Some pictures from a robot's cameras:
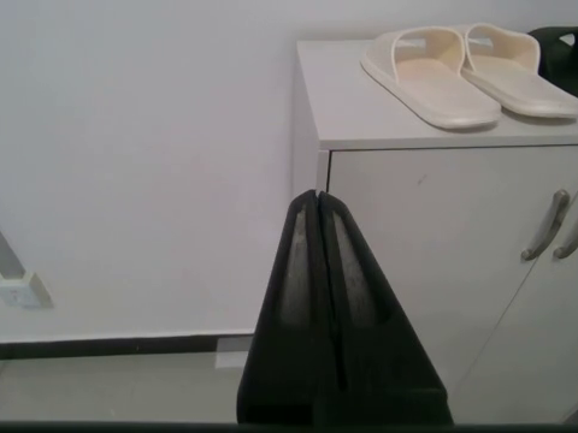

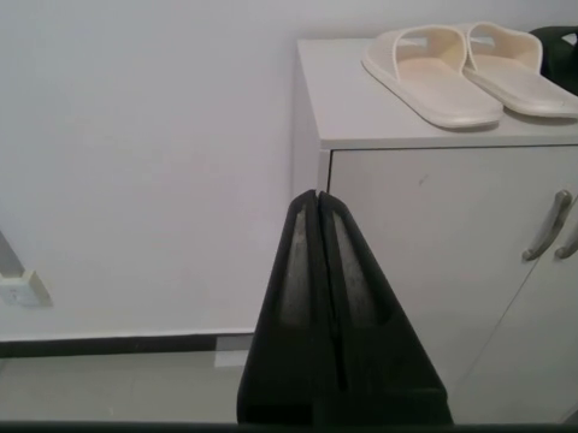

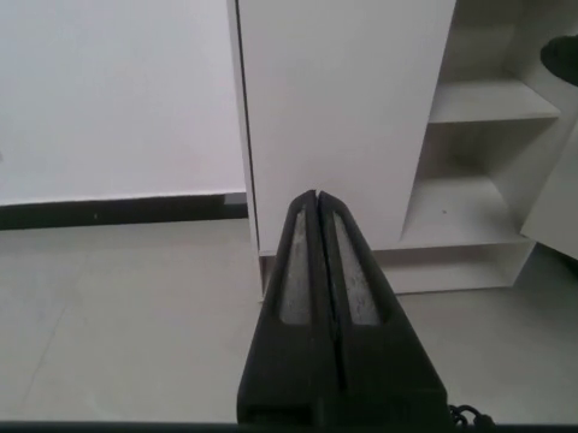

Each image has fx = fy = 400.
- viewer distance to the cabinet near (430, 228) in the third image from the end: 43 centimeters
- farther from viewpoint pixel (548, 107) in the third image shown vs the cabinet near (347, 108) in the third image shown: pixel (548, 107) in the third image shown
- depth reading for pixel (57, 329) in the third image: 79 centimeters
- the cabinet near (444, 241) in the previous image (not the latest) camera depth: 45 centimeters
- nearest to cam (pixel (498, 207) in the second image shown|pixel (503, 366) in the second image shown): pixel (498, 207) in the second image shown
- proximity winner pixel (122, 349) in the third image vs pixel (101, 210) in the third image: pixel (122, 349) in the third image
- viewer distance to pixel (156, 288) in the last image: 86 centimeters
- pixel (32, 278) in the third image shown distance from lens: 88 centimeters
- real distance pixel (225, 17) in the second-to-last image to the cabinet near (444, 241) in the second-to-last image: 44 centimeters
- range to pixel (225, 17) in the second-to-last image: 57 centimeters
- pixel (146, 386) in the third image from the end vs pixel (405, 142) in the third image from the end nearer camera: pixel (405, 142) in the third image from the end
